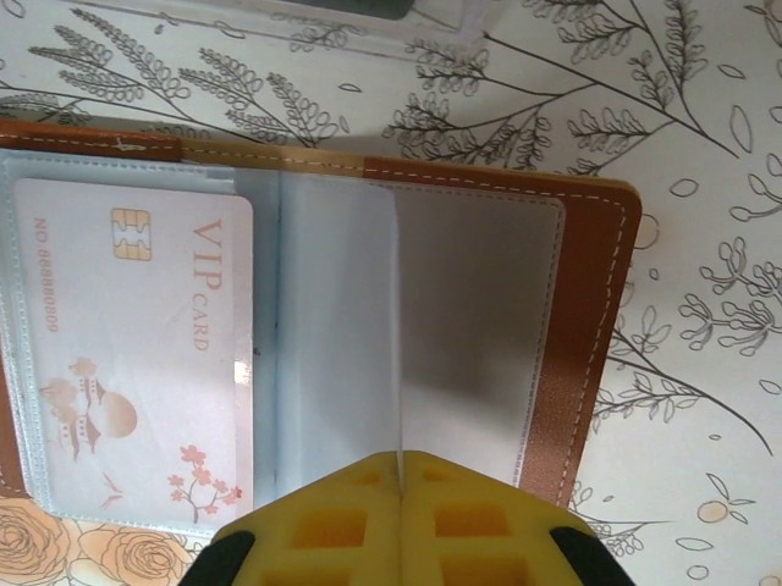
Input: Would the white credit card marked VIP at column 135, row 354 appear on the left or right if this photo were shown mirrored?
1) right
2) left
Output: 1)
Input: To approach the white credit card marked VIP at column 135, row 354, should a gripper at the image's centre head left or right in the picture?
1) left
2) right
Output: 1)
